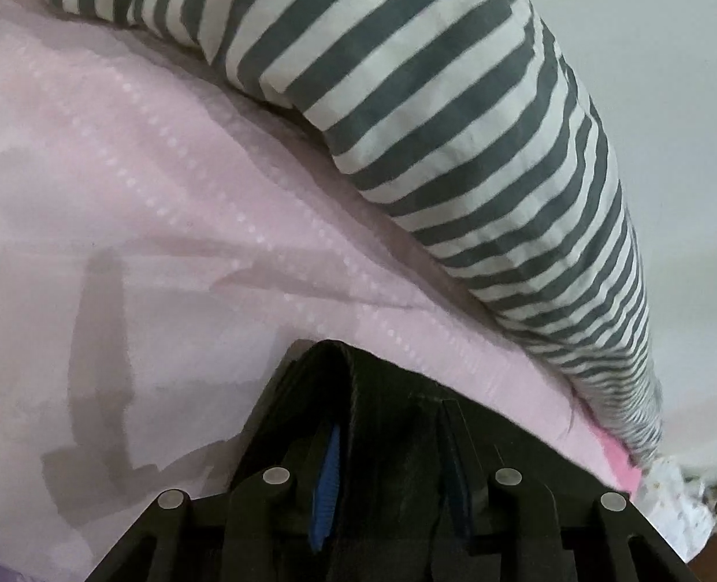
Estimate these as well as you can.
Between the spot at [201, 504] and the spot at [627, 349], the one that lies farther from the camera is the spot at [627, 349].
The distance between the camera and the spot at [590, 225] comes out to 12 centimetres.
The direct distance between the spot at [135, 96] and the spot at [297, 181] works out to 7 centimetres.
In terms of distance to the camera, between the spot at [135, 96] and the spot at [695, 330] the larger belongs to the spot at [695, 330].
